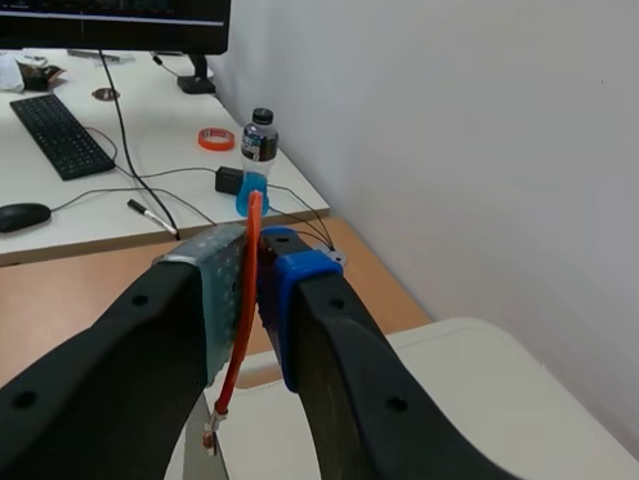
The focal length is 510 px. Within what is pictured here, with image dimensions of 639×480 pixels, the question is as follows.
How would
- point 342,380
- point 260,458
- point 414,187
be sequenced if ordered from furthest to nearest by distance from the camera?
point 414,187, point 260,458, point 342,380

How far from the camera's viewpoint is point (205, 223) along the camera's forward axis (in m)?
0.99

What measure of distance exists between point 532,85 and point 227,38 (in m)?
0.87

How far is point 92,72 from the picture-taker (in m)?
1.48

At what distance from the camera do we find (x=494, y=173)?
0.74 m

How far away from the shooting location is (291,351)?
10.5cm

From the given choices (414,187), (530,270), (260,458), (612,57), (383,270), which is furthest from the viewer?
(383,270)

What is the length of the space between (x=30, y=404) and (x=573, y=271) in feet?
2.30

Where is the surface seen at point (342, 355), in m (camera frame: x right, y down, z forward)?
(0.003, 0.017, 0.076)

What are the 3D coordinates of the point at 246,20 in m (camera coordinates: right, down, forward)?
(-0.201, -0.606, 1.372)

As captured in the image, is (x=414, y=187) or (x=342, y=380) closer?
(x=342, y=380)

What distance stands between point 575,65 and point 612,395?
0.41m

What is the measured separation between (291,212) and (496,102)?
1.624ft

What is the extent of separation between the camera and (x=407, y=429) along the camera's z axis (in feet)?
0.20

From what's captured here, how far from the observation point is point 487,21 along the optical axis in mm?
707

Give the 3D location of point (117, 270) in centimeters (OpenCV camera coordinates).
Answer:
(-35.0, 5.3, 86.3)

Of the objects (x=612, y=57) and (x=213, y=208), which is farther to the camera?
(x=213, y=208)

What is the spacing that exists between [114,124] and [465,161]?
893 millimetres

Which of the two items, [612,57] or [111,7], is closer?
[612,57]

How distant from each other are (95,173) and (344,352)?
111.0 centimetres

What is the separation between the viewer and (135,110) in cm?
133.3

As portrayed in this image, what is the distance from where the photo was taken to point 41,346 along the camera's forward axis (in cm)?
71.3

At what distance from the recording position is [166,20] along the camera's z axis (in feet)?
3.95
